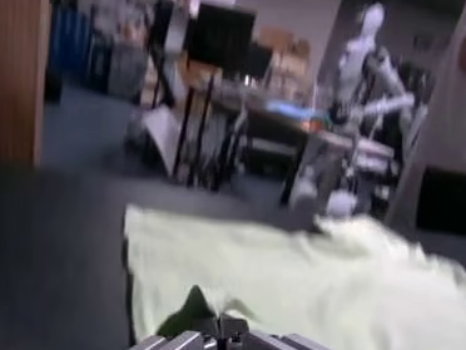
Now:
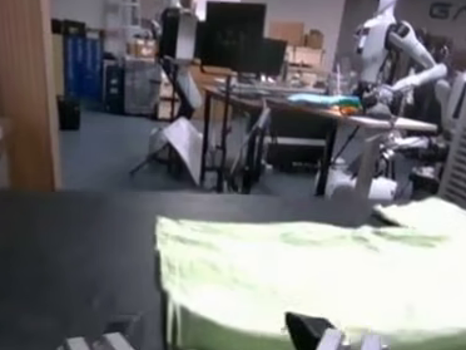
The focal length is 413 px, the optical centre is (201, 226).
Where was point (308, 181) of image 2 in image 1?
[276, 186]
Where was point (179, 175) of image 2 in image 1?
[154, 162]
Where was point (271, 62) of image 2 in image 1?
[256, 66]
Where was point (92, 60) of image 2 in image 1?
[80, 35]
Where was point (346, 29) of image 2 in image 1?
[333, 45]
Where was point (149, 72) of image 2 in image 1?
[137, 56]
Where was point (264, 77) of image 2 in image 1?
[248, 79]
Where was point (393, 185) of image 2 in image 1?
[353, 200]
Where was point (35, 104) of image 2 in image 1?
[24, 80]
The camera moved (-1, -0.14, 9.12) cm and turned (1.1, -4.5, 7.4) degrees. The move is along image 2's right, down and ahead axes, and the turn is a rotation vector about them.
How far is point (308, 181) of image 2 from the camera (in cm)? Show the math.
Match in image 1: (276, 186)
Lens distortion: small
Without the rotation = (276, 186) rotated by (-1.1, 4.5, -7.4) degrees = (304, 182)
Disparity in x = 304 - 308 = -4 px, too small to triangulate
Depth ~ 365.7 cm
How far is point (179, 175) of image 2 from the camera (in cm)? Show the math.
Match in image 1: (154, 162)
Lens distortion: small
Without the rotation = (154, 162) rotated by (-1.1, 4.5, -7.4) degrees = (179, 175)
Disparity in x = 179 - 179 = 0 px, too small to triangulate
Depth ~ 354.3 cm
